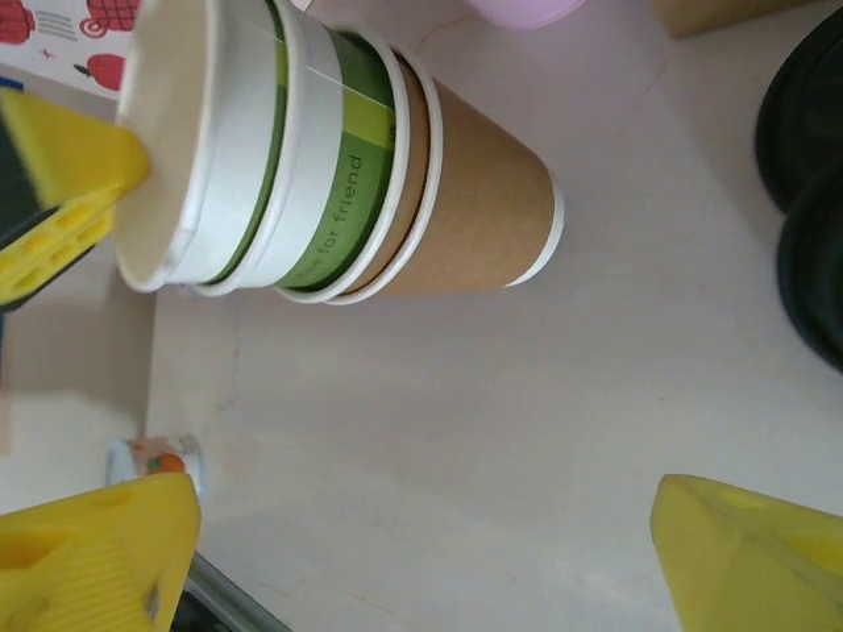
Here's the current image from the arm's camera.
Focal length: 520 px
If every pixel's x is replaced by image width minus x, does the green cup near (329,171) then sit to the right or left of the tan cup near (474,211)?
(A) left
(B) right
(B) right
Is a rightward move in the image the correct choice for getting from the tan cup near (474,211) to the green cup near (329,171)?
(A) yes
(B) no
(B) no
